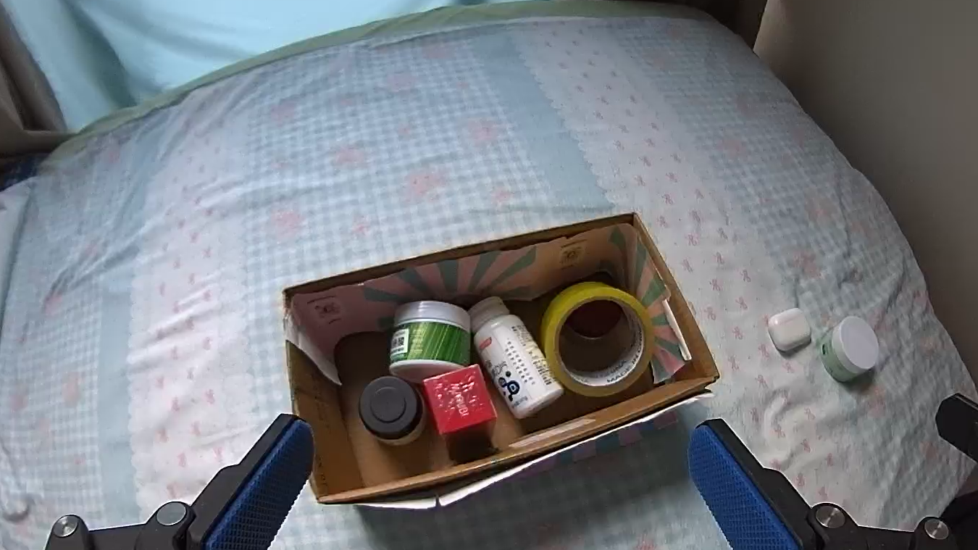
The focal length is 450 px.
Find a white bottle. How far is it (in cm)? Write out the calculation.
Location: (512, 358)
Edges: (476, 303), (542, 408)
Apparent span = √((542 - 476)² + (408 - 303)²) = 124 px
Actual span ≈ 10.9 cm
Depth = focal length × actual span / apparent span = 450 × 10.9 / 124 = 39.6 cm
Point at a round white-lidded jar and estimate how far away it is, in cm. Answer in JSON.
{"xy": [850, 348], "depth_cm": 38.6}
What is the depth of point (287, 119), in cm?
54.4
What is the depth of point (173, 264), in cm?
43.7
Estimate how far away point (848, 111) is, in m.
0.67
